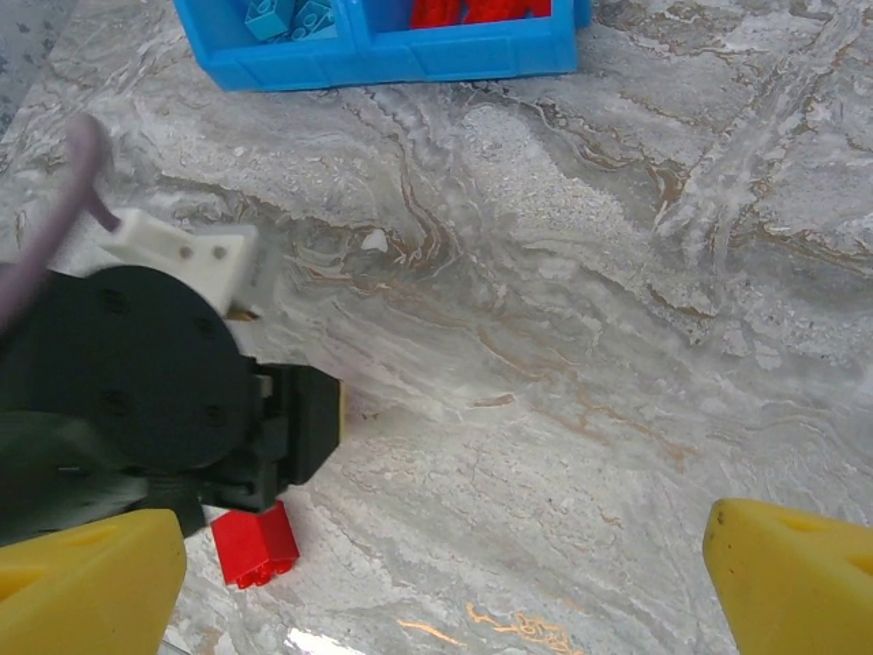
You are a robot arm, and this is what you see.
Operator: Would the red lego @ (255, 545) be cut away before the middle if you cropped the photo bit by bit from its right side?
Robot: No
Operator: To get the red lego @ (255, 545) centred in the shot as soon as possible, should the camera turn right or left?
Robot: Left
